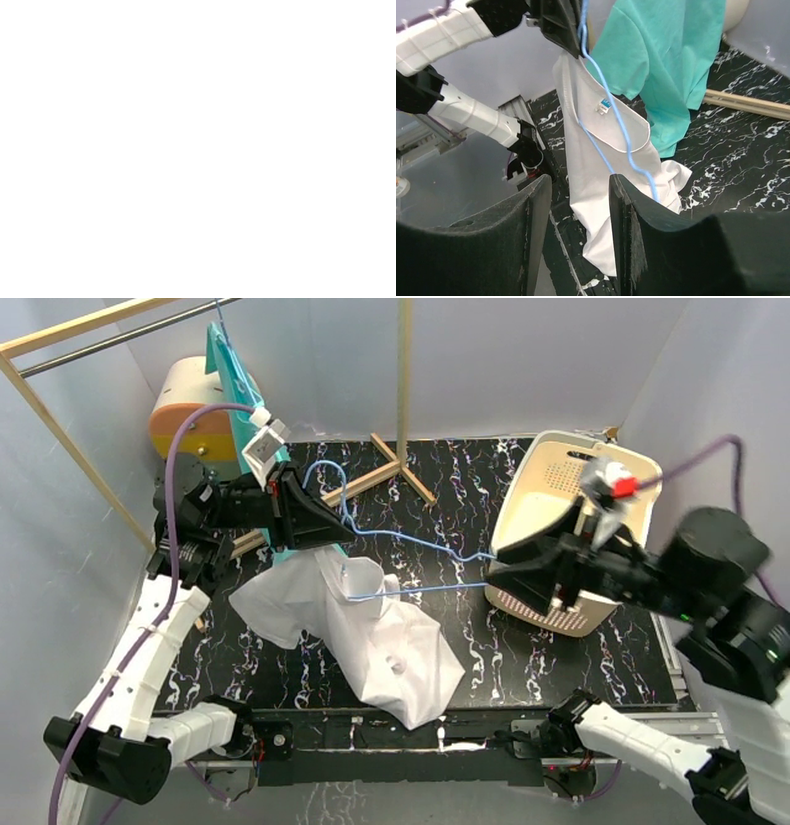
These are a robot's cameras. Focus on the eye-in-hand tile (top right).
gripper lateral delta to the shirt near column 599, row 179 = 23 mm right
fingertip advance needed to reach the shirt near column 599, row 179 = 182 mm
